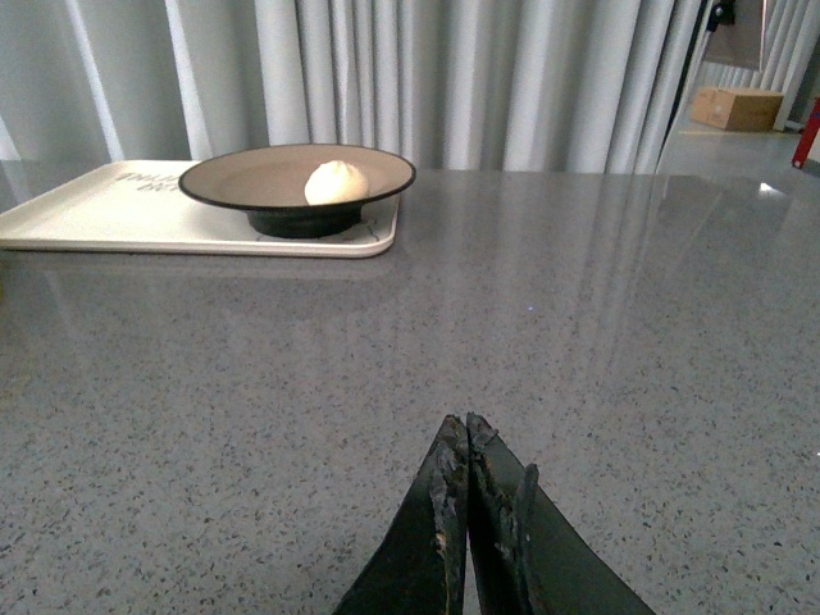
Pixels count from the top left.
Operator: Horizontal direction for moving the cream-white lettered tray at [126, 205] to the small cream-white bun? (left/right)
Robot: right
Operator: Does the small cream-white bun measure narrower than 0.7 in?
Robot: no
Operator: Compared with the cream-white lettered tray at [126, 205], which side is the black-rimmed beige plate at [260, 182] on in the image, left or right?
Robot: right
